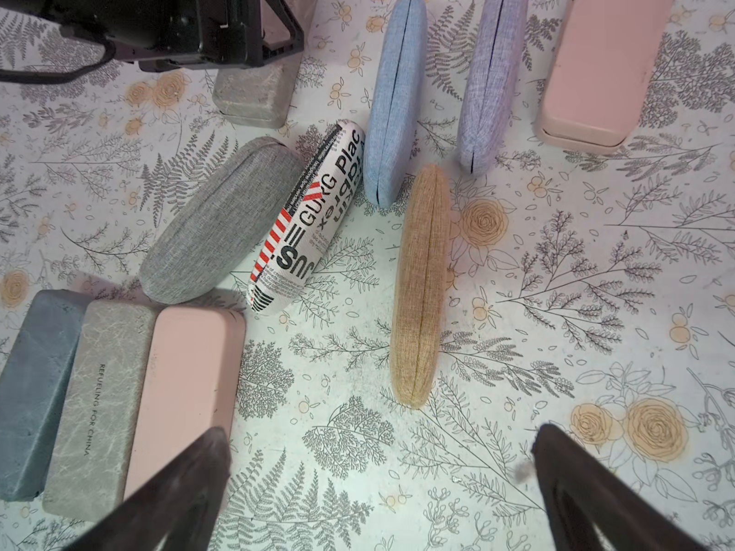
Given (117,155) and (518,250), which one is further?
(117,155)

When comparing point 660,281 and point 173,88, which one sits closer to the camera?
point 660,281

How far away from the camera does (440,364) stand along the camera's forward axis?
25.2 cm

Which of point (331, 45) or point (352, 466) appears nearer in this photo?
point (352, 466)

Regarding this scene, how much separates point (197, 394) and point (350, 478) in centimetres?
13.8

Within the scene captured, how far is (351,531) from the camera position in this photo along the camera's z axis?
24.1 cm

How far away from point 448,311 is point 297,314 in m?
0.131

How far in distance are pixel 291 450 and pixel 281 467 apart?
0.048 ft

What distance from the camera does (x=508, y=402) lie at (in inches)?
9.45

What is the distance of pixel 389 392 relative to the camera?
254mm

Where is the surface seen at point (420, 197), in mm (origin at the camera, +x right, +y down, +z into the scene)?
(36, -49, 206)

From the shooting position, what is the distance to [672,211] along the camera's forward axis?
0.816ft

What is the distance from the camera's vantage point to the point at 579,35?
23.6 cm

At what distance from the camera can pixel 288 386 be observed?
0.266m

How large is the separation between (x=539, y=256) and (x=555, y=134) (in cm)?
9.7

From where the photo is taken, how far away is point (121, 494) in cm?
25.1

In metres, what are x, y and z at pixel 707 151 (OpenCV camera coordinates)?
(0.295, -0.100, 0.253)
